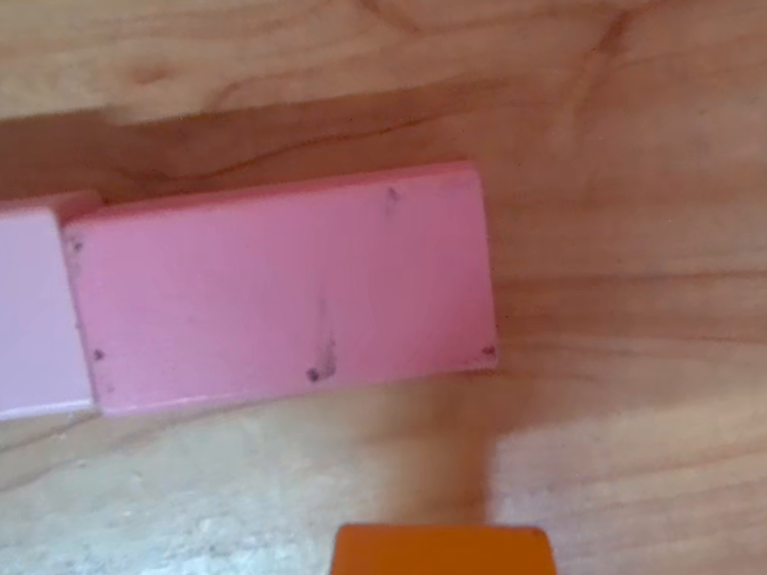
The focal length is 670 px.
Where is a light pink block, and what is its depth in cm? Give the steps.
Pixel: (315, 286)
Edge pixels: (81, 315), (488, 265)
Size in the image = √((488 - 81)² + (315 - 265)²) = 410 px
Actual size ≈ 6.0 cm
Distance = focal length × actual size / size in the image = 670 × 6.0 / 410 = 9.8 cm
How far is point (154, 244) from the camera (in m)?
0.096
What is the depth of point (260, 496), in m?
0.122
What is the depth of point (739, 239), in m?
0.119
